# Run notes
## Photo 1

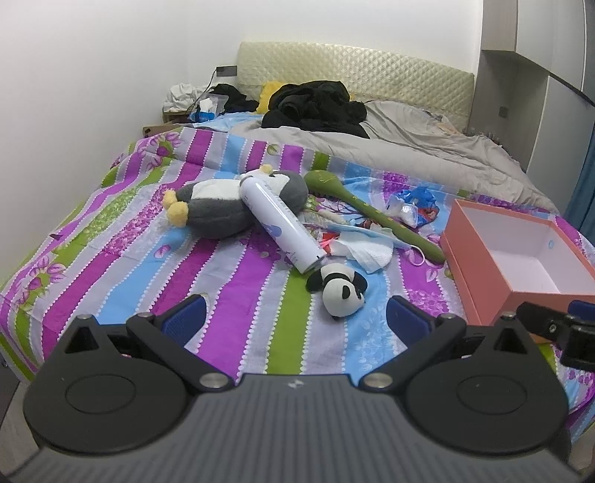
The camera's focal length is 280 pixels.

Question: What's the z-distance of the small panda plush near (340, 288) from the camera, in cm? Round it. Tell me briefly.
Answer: Somewhere near 42 centimeters.

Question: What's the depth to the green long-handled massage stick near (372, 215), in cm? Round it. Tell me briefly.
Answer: Estimated at 69 centimeters.

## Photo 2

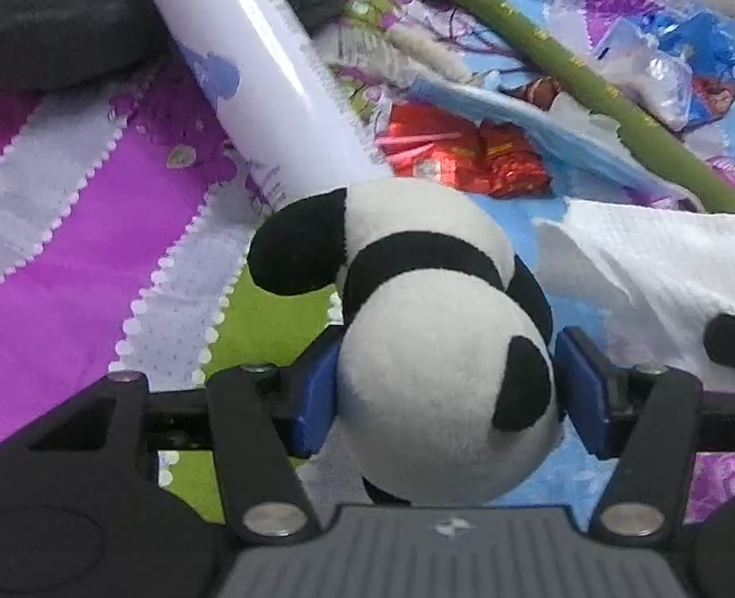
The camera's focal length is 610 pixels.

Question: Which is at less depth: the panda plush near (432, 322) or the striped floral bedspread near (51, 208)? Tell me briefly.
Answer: Closer: the panda plush

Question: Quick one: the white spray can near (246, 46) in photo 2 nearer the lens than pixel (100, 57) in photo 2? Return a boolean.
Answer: True

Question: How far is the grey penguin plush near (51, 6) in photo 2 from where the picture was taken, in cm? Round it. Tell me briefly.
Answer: About 27 centimeters from the camera.

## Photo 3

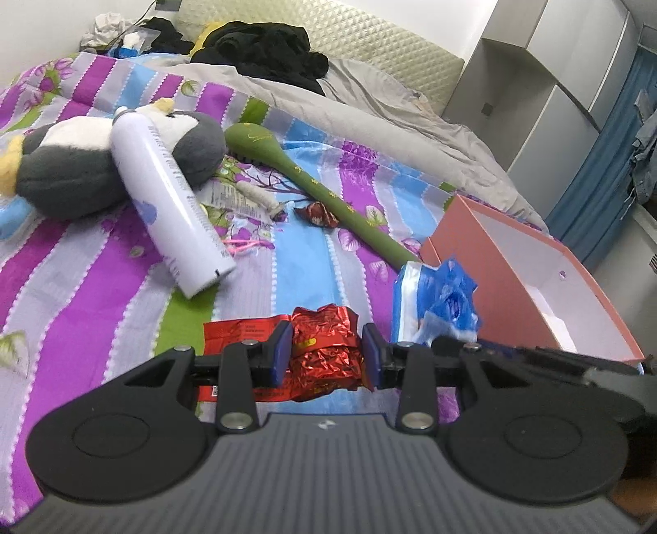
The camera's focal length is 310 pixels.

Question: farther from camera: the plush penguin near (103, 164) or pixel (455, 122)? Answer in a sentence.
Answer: Pixel (455, 122) lies farther out.

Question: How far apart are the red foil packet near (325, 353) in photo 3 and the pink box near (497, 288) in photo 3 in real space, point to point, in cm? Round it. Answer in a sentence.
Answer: I get 28 centimeters.

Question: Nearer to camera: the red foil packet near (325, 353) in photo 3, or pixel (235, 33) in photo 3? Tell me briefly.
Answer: Should be the red foil packet near (325, 353) in photo 3.

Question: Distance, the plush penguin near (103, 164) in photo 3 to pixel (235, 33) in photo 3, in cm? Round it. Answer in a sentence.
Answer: I'd say 90 centimeters.

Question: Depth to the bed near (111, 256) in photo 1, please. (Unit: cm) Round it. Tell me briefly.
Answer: Close to 52 centimeters.

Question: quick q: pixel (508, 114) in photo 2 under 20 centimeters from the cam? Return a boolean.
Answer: False

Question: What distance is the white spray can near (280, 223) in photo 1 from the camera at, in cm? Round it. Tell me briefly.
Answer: Maybe 53 centimeters.

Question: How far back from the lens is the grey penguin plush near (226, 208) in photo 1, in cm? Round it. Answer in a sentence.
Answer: Its depth is about 55 centimeters.

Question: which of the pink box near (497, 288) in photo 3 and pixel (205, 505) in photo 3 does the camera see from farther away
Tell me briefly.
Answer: Probably the pink box near (497, 288) in photo 3.

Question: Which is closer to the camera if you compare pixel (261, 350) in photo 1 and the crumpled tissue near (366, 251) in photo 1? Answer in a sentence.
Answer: It looks like pixel (261, 350) in photo 1 is nearer.

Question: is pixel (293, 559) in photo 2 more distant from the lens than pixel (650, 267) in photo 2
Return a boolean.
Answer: False

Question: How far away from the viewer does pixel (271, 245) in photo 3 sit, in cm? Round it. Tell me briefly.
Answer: About 39 centimeters.

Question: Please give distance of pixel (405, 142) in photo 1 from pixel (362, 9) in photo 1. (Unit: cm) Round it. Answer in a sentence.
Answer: I get 143 centimeters.

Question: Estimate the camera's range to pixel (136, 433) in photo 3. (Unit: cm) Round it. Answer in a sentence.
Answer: It's roughly 5 centimeters from the lens.

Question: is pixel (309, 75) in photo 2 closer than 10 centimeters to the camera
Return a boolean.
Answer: False

